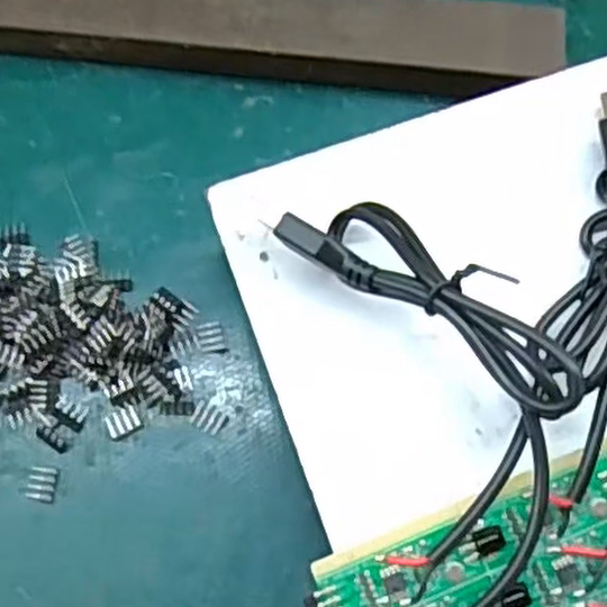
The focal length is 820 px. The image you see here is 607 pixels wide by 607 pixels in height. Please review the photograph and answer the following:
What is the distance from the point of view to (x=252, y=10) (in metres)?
0.276

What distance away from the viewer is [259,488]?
239 mm

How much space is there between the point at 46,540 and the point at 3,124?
5.51 inches

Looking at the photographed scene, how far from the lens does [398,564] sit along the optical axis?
0.624 ft

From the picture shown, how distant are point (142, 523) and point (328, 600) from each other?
71 millimetres

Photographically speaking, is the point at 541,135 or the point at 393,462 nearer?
the point at 393,462

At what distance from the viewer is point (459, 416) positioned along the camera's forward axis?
8.37 inches

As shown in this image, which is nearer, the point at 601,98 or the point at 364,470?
the point at 364,470

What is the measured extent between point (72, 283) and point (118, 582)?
0.293 feet

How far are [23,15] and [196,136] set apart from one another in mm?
71

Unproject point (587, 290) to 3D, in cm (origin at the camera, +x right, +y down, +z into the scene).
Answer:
(7.0, -0.3, 20.2)

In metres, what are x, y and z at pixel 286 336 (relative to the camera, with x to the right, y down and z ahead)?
(-0.005, 0.009, 0.219)

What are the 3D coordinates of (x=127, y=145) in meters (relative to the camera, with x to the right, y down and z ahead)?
(-0.060, -0.054, 0.277)

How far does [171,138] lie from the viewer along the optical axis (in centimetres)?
27.9

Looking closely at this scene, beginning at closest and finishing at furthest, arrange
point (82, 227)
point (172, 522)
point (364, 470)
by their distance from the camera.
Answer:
point (364, 470), point (172, 522), point (82, 227)

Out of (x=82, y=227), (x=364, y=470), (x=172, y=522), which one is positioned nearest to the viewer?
(x=364, y=470)

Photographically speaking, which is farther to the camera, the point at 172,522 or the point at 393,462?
the point at 172,522

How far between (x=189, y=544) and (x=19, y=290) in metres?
0.092

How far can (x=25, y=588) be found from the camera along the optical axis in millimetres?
230

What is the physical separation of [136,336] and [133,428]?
0.090 ft

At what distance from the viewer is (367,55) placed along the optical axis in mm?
272

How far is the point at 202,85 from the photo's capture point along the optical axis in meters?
0.285

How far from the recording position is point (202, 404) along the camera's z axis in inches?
9.72
